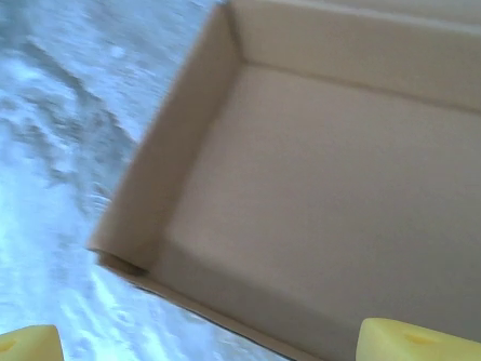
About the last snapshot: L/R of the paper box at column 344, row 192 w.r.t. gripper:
Right
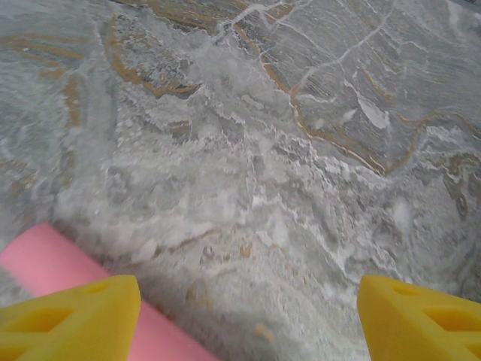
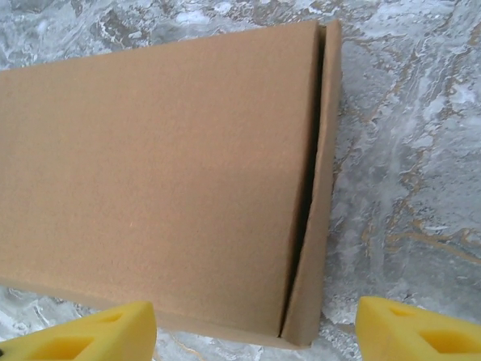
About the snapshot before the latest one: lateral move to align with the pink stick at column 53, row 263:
Left: 0.077 m
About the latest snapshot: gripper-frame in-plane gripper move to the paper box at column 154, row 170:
Left: 0.053 m, then up: 0.012 m
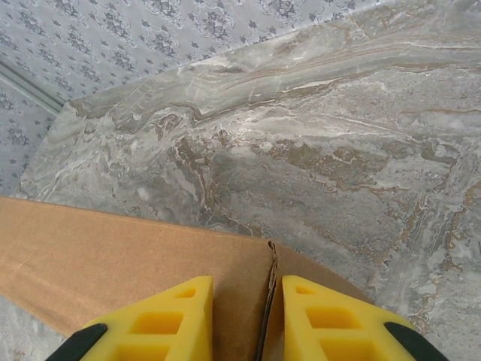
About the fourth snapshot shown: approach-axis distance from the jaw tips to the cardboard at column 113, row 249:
0.049 m
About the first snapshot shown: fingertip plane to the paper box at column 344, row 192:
0.144 m
